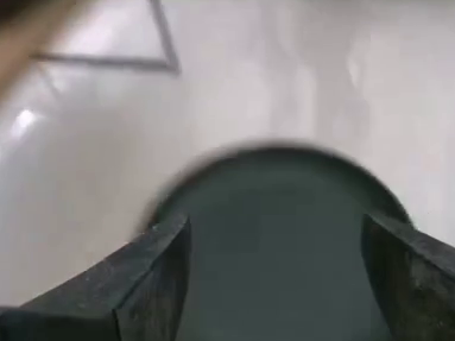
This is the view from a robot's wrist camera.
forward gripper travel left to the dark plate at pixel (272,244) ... 17.2 cm
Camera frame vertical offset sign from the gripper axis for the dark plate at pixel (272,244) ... Down
